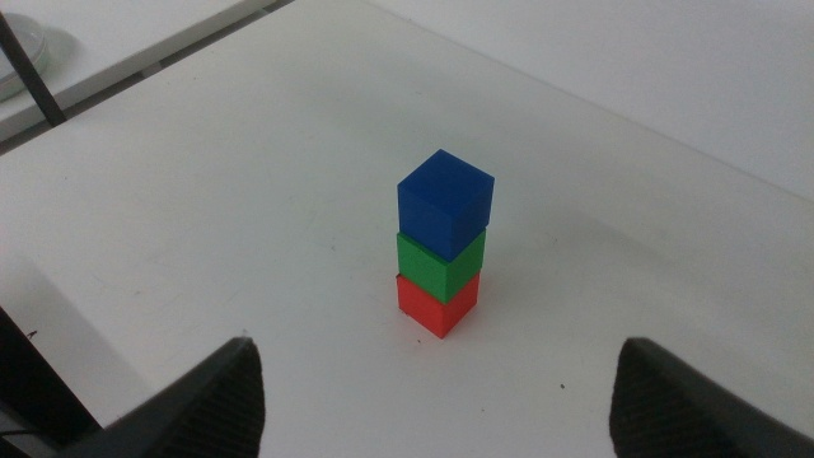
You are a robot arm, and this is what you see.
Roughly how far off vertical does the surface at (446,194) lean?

86°

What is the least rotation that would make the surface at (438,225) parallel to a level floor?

89°

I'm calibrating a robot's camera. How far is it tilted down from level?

51°

